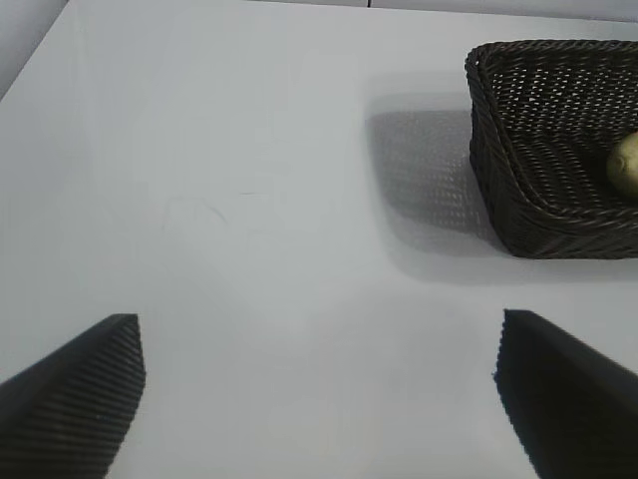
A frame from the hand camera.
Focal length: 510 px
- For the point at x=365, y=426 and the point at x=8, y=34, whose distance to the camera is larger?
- the point at x=8, y=34
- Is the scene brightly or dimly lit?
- The scene is brightly lit.
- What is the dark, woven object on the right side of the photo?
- It is a basket.
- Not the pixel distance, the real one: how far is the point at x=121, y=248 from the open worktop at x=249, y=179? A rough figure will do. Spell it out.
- thirteen centimetres
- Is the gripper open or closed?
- The gripper is open.
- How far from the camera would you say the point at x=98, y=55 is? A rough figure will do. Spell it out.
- fifty-seven centimetres
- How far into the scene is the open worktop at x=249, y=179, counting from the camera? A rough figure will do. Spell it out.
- forty-eight centimetres
